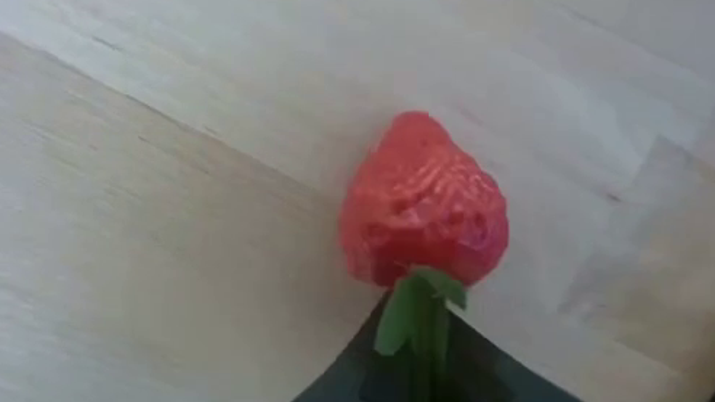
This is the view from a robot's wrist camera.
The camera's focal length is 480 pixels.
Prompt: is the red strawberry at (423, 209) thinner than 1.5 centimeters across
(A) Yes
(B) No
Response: B

